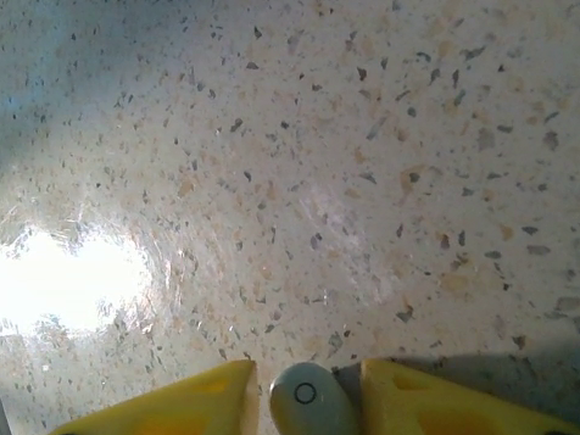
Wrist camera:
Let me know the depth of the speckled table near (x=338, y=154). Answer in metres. About 0.097 metres from the camera.
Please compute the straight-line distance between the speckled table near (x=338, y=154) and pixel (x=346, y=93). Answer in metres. roughly 0.012 metres
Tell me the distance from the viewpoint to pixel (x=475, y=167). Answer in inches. About 3.1 inches from the camera.
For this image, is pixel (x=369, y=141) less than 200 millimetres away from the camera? yes
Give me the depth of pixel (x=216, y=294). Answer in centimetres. 12.3 centimetres, roughly.
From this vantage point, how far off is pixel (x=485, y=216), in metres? Depth: 0.079 metres.
